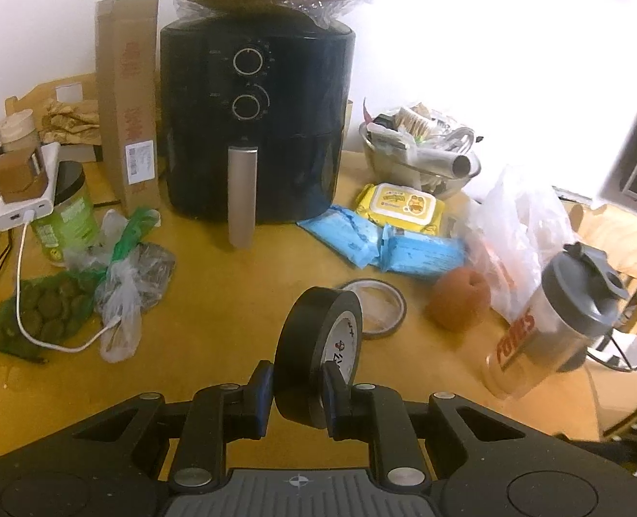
Judge whether the point at (481,92) lies more than 0.48 meters away from the camera. Answer yes or no.
Yes.

Quick one: the point at (317,462) or the point at (28,79), which is farther out from the camera?
The point at (28,79) is further.

Can you tell how far the point at (54,420) is from the camera?
It's 0.272 meters away.

